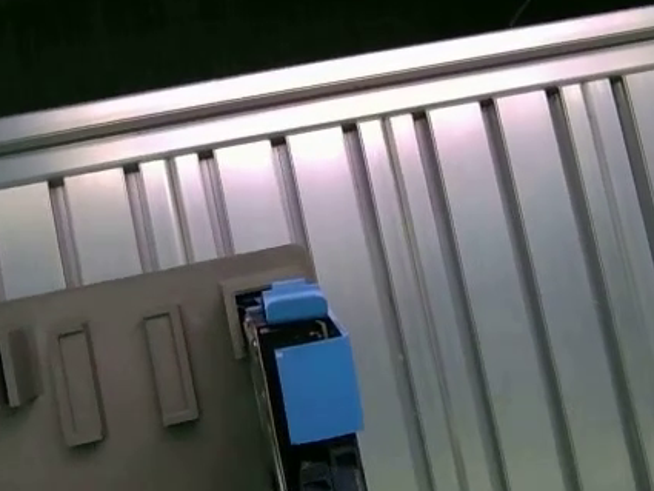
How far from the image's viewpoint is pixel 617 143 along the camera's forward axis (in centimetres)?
35.5

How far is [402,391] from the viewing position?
0.332 m

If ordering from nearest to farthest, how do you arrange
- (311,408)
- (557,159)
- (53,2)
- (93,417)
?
(311,408)
(93,417)
(557,159)
(53,2)

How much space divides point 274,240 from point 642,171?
0.705ft

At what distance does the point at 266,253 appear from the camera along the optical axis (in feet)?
1.042

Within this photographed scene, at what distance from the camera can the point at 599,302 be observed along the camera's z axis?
13.75 inches

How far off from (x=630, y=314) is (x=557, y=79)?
0.456 ft

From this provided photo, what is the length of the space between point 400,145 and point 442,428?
6.11 inches

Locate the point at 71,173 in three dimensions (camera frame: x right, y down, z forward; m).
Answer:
(-0.135, -0.038, 0.312)

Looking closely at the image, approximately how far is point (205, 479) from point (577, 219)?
9.69 inches

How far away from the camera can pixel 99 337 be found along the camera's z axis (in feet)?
0.984

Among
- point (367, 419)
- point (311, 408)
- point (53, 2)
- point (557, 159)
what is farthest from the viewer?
point (53, 2)

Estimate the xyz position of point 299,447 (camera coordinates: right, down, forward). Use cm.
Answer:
(-0.8, 5.5, 16.8)

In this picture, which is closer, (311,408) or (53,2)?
(311,408)

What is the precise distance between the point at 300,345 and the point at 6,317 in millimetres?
200

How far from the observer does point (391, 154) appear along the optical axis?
0.339 metres

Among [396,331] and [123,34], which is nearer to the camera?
[396,331]

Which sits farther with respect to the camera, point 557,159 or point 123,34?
point 123,34

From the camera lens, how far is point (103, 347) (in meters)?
0.300

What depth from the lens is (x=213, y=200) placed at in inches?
12.71

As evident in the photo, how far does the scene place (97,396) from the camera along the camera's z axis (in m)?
0.294

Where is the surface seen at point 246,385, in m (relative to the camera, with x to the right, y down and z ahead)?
(-0.041, 0.071, 0.310)

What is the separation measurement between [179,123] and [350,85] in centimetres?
9.6
